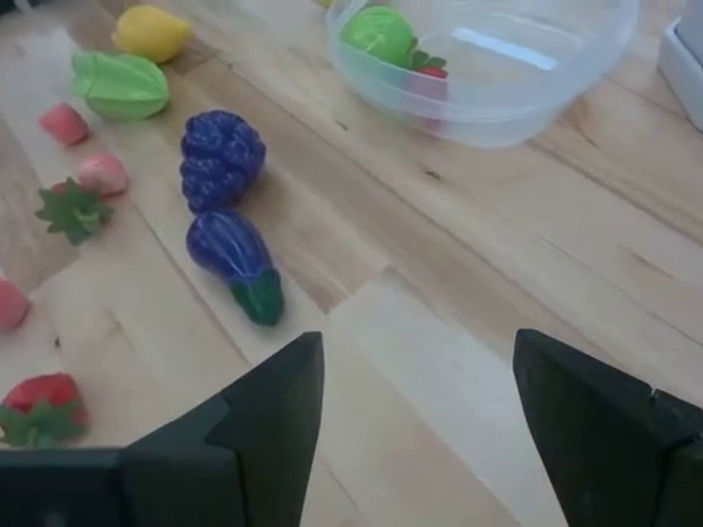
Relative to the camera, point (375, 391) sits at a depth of 21.9 cm.
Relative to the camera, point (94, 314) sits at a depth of 28.0 cm.
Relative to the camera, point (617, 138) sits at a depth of 26.8 cm.
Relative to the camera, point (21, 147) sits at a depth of 38.8 cm.
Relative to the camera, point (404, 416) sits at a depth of 21.1 cm.
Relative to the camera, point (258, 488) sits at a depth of 6.5 cm.
